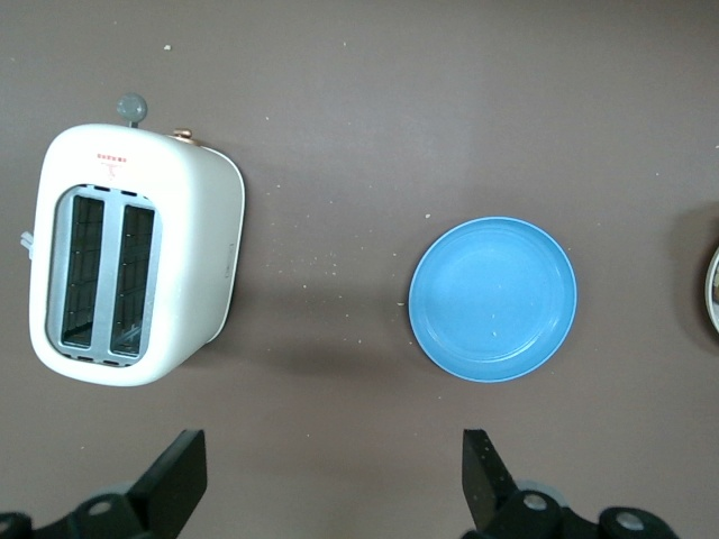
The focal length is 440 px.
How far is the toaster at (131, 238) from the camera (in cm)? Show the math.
True span: about 21.6 cm
Opposite edges: (107, 384), (149, 131)
Apparent span = sqrt((149 - 107)^2 + (384 - 131)^2) = 256 px
Depth = focal length * true span / apparent span = 440 * 21.6 / 256 = 37.1 cm
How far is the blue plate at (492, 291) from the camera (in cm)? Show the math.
True span: about 19.8 cm
Opposite edges: (432, 359), (552, 239)
Apparent span = sqrt((552 - 432)^2 + (359 - 239)^2) = 170 px
Depth = focal length * true span / apparent span = 440 * 19.8 / 170 = 51.2 cm
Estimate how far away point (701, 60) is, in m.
0.493
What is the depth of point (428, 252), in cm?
49.7
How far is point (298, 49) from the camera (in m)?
0.486
